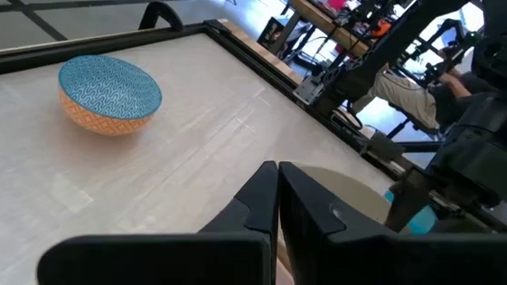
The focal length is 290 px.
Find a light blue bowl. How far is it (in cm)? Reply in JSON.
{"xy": [110, 95], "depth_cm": 37.6}
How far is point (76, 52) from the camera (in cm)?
42.1
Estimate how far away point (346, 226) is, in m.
0.060
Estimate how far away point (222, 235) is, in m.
0.036
